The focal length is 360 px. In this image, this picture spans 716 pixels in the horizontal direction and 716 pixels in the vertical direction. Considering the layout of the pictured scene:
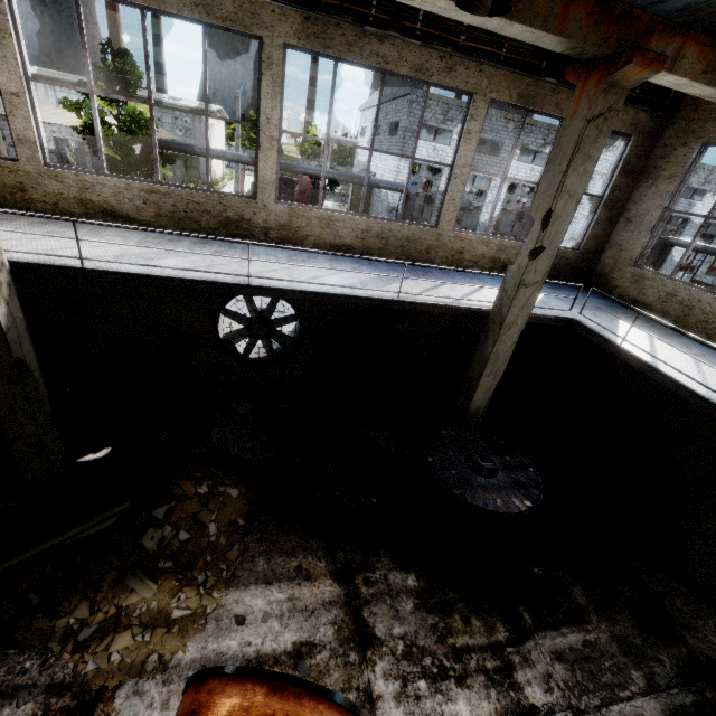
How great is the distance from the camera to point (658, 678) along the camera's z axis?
554 cm

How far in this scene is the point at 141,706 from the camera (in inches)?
170

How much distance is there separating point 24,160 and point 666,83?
10.5m

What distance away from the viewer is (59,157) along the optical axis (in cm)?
2564

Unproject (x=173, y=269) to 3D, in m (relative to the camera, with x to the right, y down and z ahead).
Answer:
(-2.80, -1.35, 5.45)

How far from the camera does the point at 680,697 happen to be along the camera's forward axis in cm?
538

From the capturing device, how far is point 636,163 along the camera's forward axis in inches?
334

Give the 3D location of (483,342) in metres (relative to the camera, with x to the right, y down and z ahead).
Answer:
(2.43, -0.29, 6.91)

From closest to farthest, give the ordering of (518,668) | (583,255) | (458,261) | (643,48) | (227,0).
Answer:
(643,48) → (518,668) → (227,0) → (458,261) → (583,255)

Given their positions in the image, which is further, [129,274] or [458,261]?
[458,261]

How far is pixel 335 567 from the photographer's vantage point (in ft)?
20.2

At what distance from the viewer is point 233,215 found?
746 cm

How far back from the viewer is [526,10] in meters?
4.16

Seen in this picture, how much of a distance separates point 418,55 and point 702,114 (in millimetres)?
6133

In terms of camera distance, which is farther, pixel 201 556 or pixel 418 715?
pixel 201 556

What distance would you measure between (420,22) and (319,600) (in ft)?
32.7

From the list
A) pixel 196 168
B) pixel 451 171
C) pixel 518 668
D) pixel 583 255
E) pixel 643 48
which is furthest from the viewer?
pixel 196 168

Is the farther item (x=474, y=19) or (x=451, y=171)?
(x=451, y=171)

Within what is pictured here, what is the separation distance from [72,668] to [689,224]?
5134cm

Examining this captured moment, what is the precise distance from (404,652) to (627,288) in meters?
9.23

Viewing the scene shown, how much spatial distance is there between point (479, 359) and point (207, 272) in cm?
513

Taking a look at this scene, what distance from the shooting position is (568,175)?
5.23 m

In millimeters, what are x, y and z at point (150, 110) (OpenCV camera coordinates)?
(-3718, -4440, 6414)
